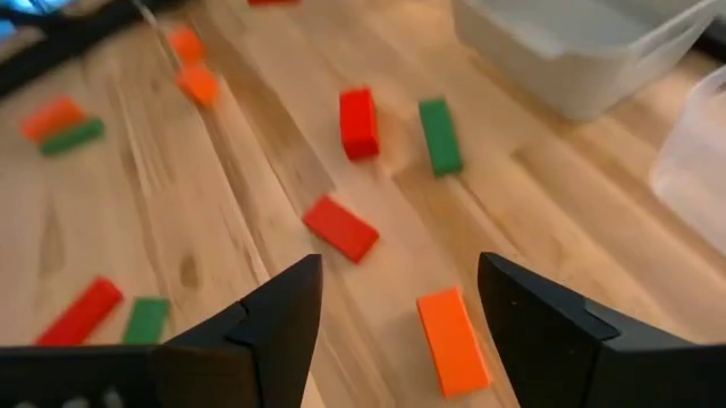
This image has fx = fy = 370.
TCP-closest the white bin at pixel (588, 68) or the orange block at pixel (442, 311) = The orange block.
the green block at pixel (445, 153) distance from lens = 30.7 cm.
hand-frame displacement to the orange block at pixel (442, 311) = Right 3.5 cm, then down 9.0 cm, then forward 10.0 cm.
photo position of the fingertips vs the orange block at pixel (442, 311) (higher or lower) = Higher.
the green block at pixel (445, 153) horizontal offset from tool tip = Right 5.1 cm.
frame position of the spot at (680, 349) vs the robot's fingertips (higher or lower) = Lower.
